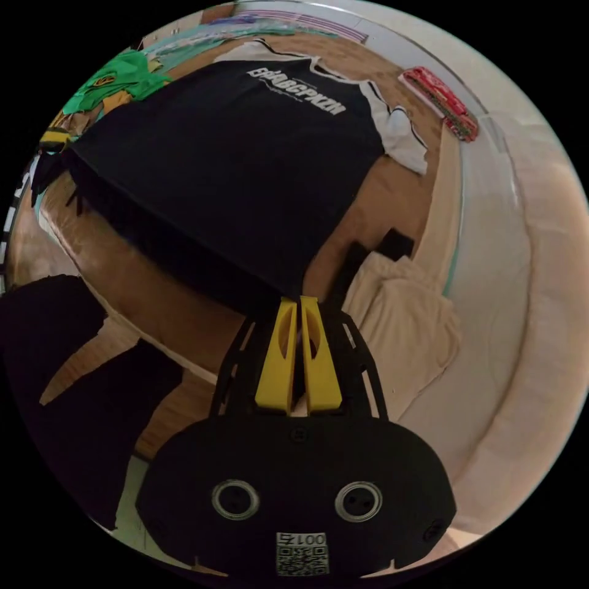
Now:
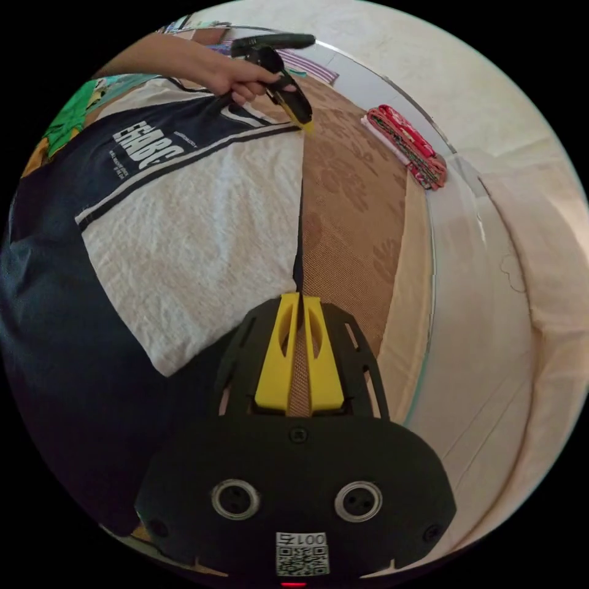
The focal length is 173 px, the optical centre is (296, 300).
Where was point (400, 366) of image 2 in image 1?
[440, 250]
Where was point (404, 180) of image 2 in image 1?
[440, 131]
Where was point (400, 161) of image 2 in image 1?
[436, 115]
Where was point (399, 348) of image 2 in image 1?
[438, 237]
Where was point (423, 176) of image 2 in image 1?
[457, 129]
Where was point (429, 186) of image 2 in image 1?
[462, 138]
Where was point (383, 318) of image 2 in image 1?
[426, 212]
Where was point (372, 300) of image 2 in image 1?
[418, 199]
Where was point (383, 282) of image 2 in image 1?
[424, 192]
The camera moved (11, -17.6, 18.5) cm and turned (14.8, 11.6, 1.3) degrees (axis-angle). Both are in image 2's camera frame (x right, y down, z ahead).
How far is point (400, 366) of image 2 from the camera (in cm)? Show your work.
In image 1: (440, 250)
Lens distortion: too large to triangulate
Depth by eye ≈ 30.5 cm
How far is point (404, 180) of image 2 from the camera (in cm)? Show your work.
In image 1: (440, 131)
Lens distortion: too large to triangulate
Depth by eye ≈ 57.9 cm
